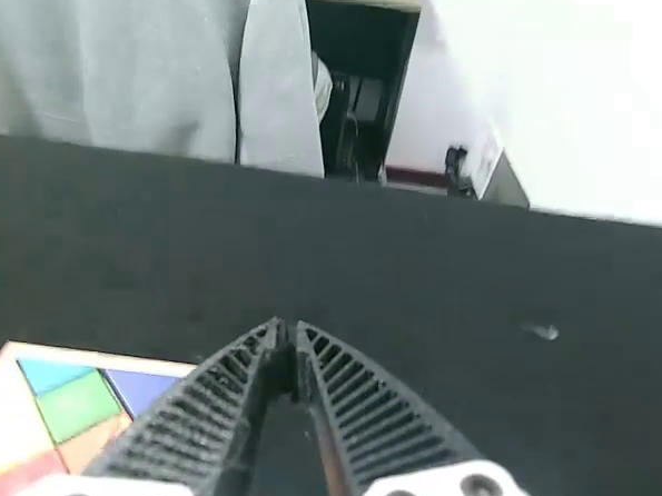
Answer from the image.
range to the spot at pixel column 447, row 219 (centimeters) = 46.8
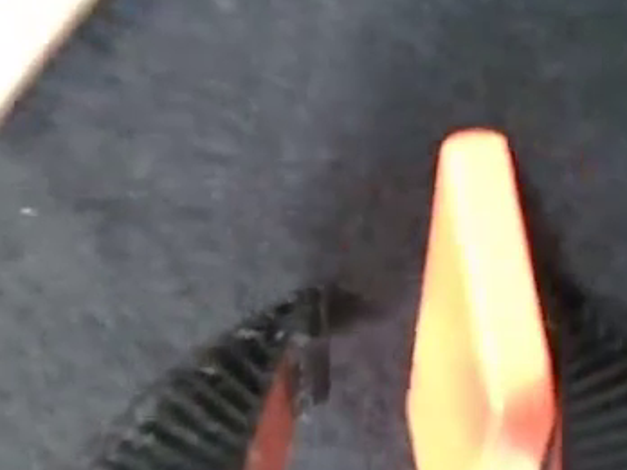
range to the spot at pixel column 370, row 117 (centimeters) = 10.5
